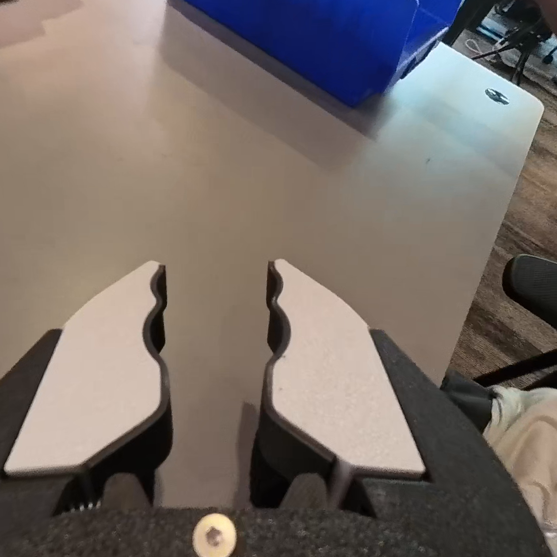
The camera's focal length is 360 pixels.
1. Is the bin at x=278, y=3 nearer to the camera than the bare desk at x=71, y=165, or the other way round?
the bare desk
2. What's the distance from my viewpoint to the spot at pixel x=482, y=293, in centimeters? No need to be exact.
The depth is 151 centimeters.
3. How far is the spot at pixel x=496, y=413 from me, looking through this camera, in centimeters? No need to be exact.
40 centimeters, roughly.
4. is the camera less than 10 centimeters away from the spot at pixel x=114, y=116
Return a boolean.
false
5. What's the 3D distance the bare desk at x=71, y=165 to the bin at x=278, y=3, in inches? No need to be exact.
roughly 11 inches
